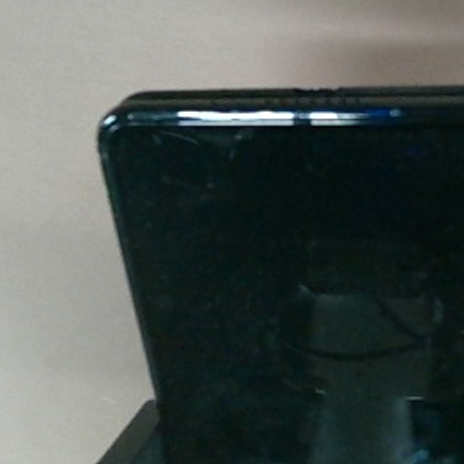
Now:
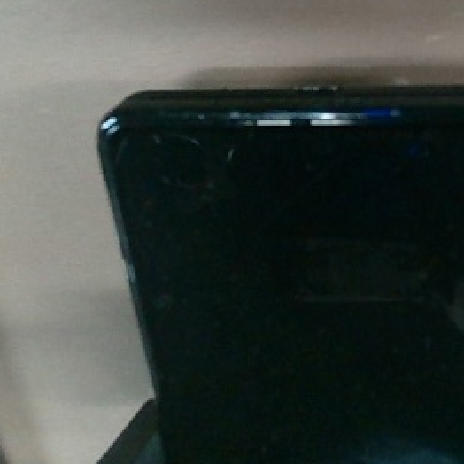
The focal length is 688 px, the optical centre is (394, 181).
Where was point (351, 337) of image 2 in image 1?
moved
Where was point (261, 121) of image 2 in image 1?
moved
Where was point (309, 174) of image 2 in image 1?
moved
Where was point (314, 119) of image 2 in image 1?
moved
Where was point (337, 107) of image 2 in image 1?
moved
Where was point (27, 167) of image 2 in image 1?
out of view
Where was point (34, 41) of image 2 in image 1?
out of view
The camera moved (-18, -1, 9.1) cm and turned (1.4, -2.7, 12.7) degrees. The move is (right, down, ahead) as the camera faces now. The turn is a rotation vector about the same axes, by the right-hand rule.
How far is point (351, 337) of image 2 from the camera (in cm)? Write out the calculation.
In image 1: it moved, so can't triangulate
Estimated depth ≈ 12.6 cm
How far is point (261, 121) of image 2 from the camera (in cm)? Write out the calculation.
In image 1: it moved, so can't triangulate
Estimated depth ≈ 10.8 cm
